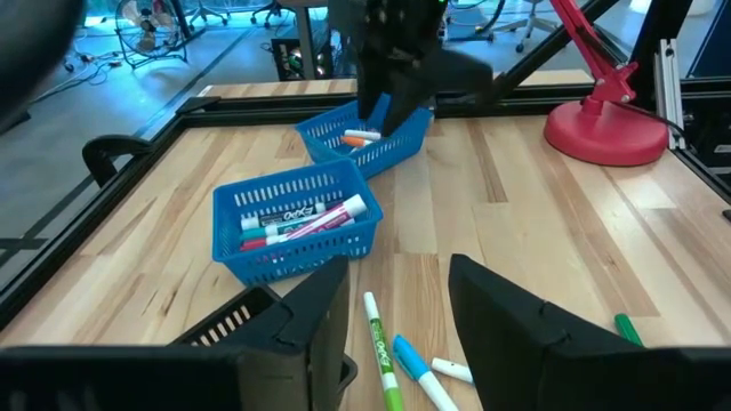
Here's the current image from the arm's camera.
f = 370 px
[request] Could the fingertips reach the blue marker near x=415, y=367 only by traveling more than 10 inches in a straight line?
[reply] no
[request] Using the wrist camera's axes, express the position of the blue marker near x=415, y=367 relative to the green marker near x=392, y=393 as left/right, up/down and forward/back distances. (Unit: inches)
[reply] right: 0.7 inches, up: 0.5 inches, forward: 0.5 inches
